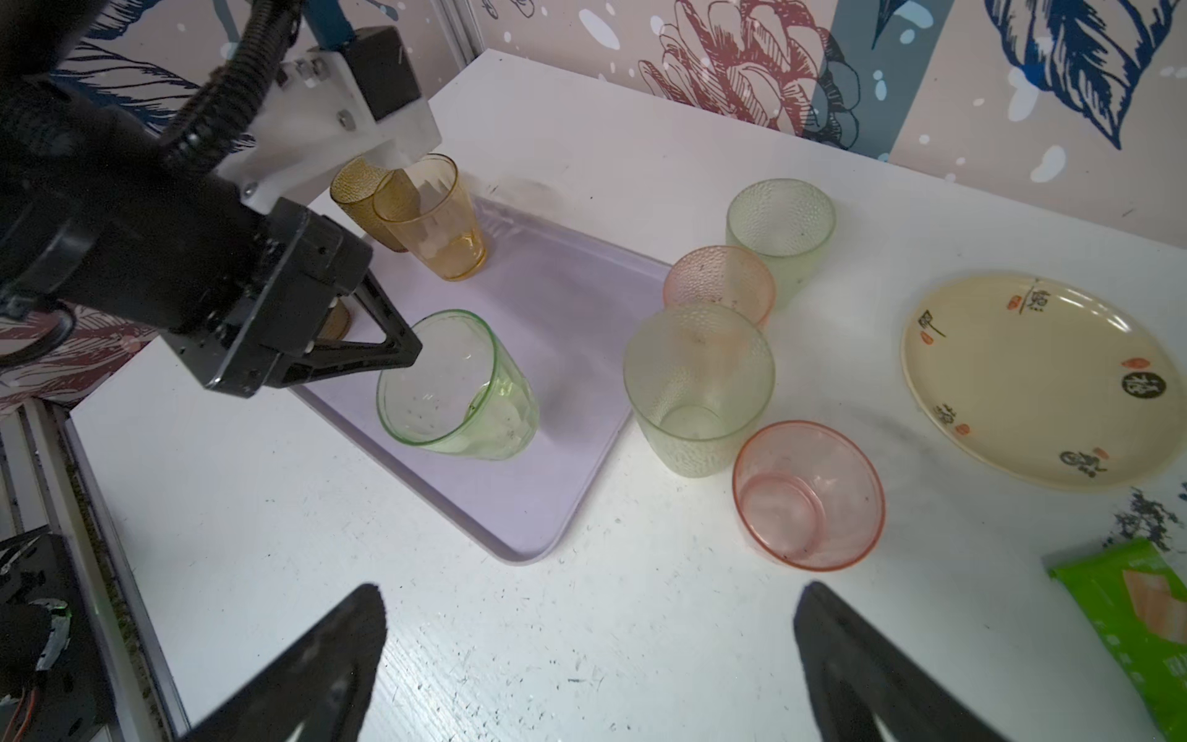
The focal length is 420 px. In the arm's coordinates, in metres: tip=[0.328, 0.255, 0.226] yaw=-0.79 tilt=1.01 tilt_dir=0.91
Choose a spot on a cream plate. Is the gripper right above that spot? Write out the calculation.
Cream plate: pixel (1040, 379)
Spot straight below the gripper: (653, 617)
Error right in the image ≈ 0.279 m
Error up in the image ≈ 0.131 m
Image right, in the arm's axes = (cos(yaw), sin(yaw)) = (cos(-0.79), sin(-0.79)) = (0.704, -0.710)
Image up, in the arm's axes = (-sin(yaw), cos(yaw)) = (0.710, 0.704)
Move = error right × image right + error up × image up = 0.279 × (0.704, -0.710) + 0.131 × (0.710, 0.704) = (0.289, -0.106) m
Goal = tip + move = (0.328, 0.255) + (0.289, -0.106) = (0.617, 0.149) m
Length of the move = √(0.289² + (-0.106)²) = 0.308 m
Lined up (within 0.02 m)? 0.308 ≥ 0.02, so no
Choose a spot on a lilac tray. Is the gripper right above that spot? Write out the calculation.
Lilac tray: pixel (564, 302)
Spot straight below the gripper: (653, 617)
Error right in the image ≈ -0.065 m
Error up in the image ≈ 0.249 m
Image right, in the arm's axes = (cos(yaw), sin(yaw)) = (cos(-0.79), sin(-0.79)) = (0.704, -0.710)
Image up, in the arm's axes = (-sin(yaw), cos(yaw)) = (0.710, 0.704)
Move = error right × image right + error up × image up = -0.065 × (0.704, -0.710) + 0.249 × (0.710, 0.704) = (0.131, 0.221) m
Goal = tip + move = (0.328, 0.255) + (0.131, 0.221) = (0.459, 0.476) m
Length of the move = √(0.131² + 0.221²) = 0.257 m
Lined up (within 0.02 m)? 0.257 ≥ 0.02, so no
